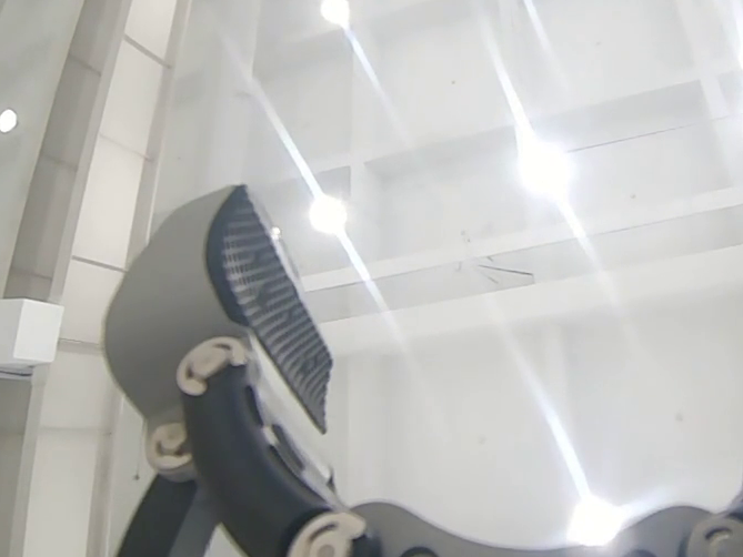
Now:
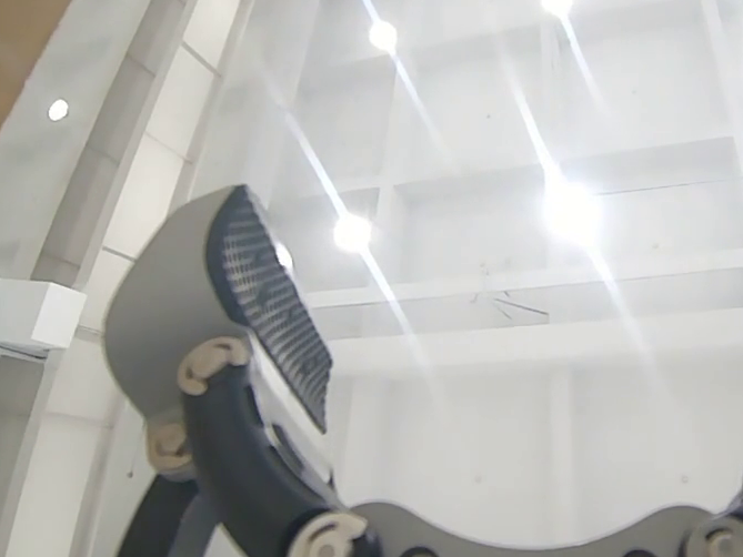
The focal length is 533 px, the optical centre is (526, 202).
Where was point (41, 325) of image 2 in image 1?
[21, 342]
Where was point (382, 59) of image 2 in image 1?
[336, 33]
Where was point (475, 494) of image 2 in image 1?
[479, 455]
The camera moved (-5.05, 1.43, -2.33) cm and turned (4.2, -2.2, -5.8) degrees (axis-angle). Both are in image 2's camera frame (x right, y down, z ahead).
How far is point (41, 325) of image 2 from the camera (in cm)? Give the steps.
Same point in image 1: (21, 342)
Lens distortion: too large to triangulate
Estimated depth ≈ 547.2 cm
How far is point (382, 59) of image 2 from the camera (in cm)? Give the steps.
Same point in image 1: (336, 33)
Lens distortion: small
Corrected for the turn = (336, 33) rotated by (-4.2, 2.2, 5.8) degrees = (378, 60)
Parallax in x = 378 - 382 = -4 px, too small to triangulate
Estimated depth ≈ 792.5 cm
